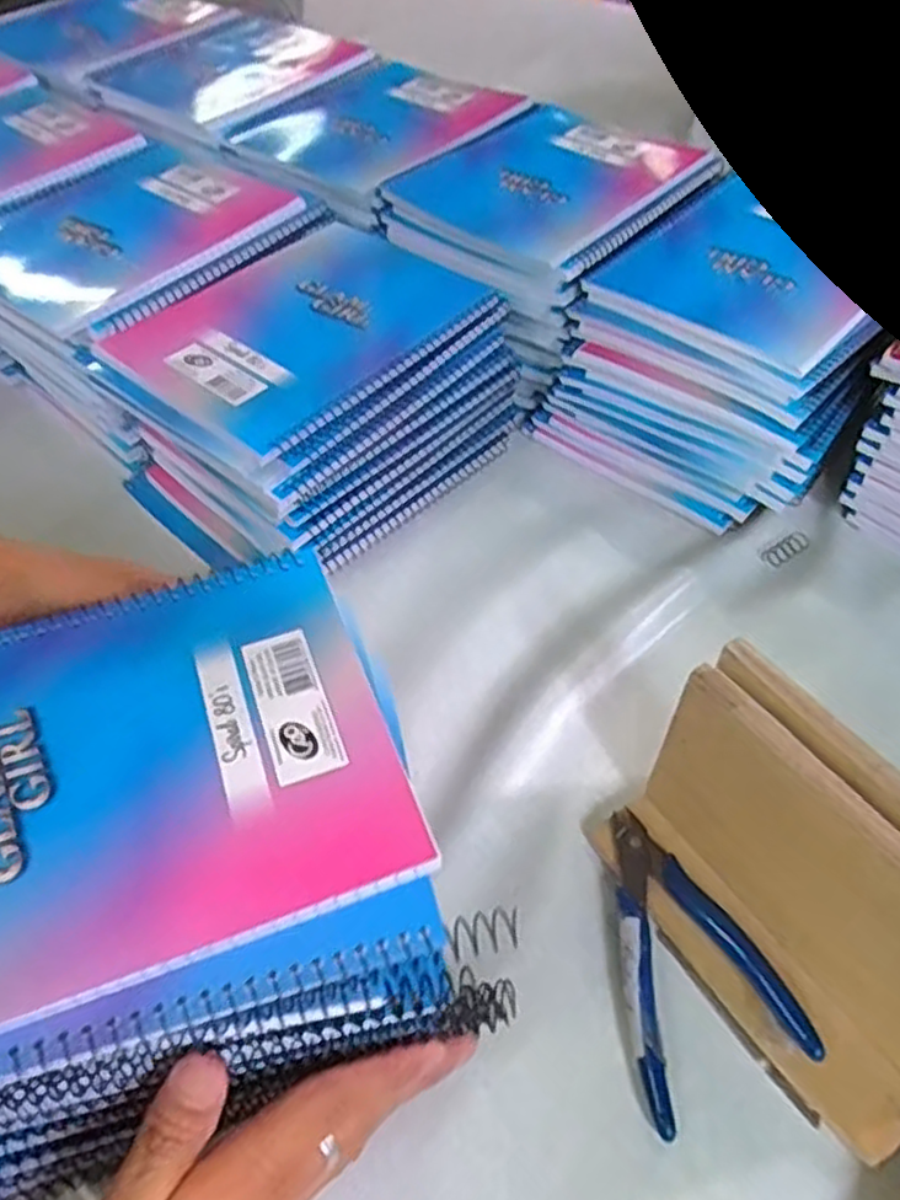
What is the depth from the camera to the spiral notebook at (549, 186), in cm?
57.8
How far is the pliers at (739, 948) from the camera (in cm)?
35.0
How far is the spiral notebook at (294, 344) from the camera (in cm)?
49.4
